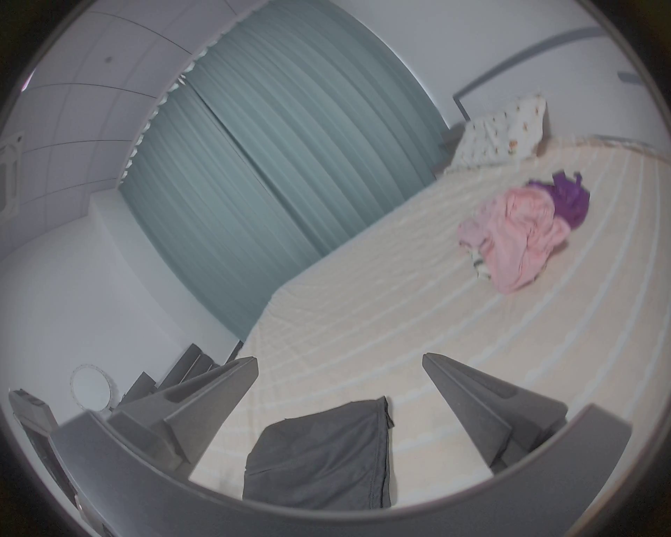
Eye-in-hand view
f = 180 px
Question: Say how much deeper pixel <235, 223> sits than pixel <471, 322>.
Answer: 132.3 cm farther.

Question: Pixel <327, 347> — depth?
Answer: It's roughly 49.7 cm from the lens.

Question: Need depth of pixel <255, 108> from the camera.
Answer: That's 115.6 cm.

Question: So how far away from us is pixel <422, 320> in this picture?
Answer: Around 36.6 cm.

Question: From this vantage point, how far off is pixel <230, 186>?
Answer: 145.0 cm or so.

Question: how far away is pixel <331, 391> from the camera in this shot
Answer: 36.3 cm from the camera.

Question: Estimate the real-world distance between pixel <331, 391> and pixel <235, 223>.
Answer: approx 172.6 cm

